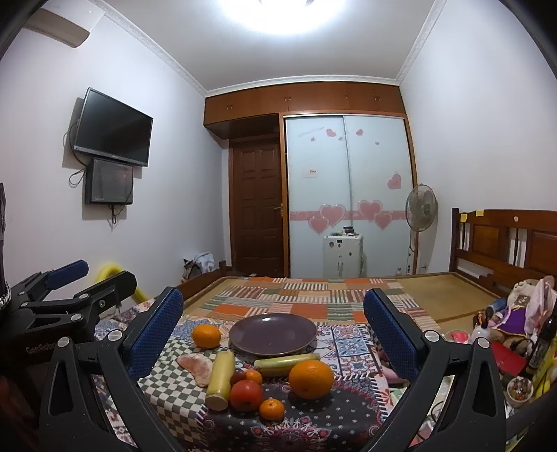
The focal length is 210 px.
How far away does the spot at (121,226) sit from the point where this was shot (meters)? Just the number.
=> 1.30
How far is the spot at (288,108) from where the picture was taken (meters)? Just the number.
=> 2.23
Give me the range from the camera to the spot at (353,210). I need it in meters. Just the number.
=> 2.20
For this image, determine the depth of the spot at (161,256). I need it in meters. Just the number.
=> 1.75
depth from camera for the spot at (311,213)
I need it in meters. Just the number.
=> 2.32
